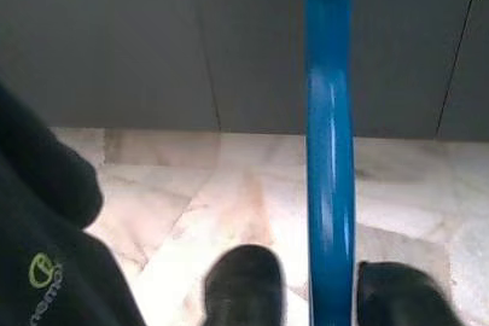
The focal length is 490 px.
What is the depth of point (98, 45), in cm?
80.4
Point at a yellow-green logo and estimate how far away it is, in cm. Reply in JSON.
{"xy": [42, 266], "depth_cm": 29.3}
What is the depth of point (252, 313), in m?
0.078
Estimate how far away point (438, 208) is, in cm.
105.1
